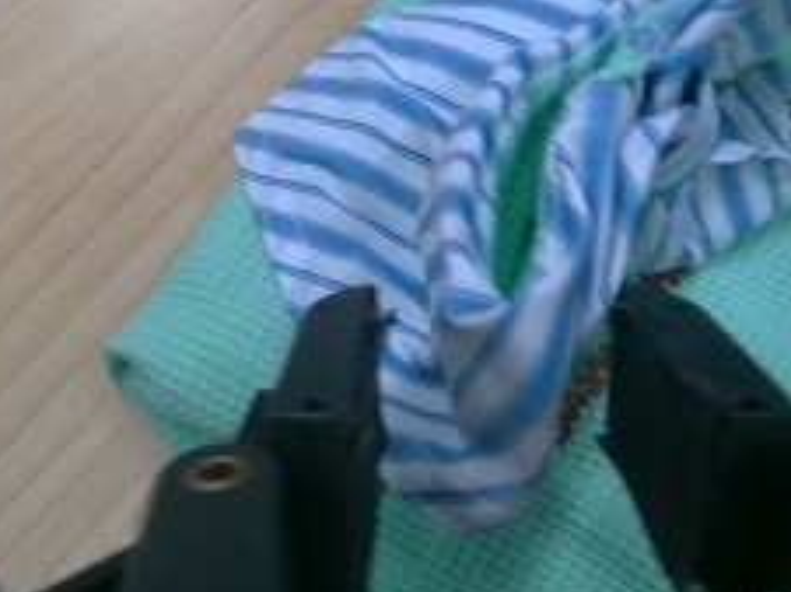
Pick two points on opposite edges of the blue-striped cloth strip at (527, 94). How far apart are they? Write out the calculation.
Real span ~ 7.4 cm
Endpoints: (428, 5), (706, 256)
Apparent span = sqrt((706 - 428)**2 + (256 - 5)**2) = 375 px
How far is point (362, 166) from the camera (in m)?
0.126
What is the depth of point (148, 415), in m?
0.143
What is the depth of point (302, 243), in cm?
13.1
